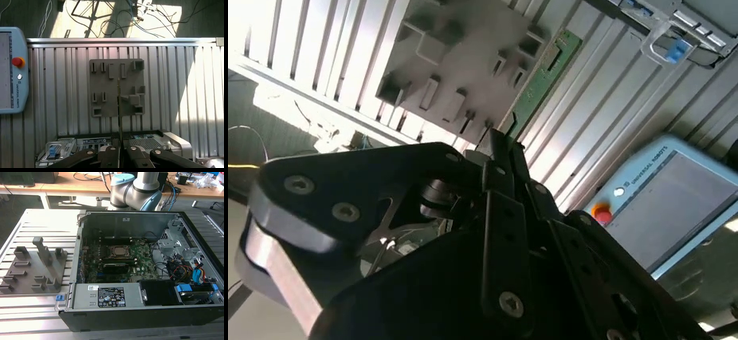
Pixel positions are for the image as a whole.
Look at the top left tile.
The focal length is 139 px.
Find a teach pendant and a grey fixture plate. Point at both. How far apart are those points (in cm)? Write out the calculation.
Teach pendant: at (10, 70), depth ≈ 46.8 cm
Grey fixture plate: at (105, 84), depth ≈ 52.4 cm
Offset in the image plane ≈ 32.6 cm
Depth offset = 52.4 - 46.8 = 5.6 cm
Total distance = √(offset in the image plane² + depth offset²) = √(32.6² + 5.6²) = 33.1 cm
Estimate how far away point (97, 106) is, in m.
0.519
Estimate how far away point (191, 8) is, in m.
1.494
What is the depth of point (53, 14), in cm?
135.1
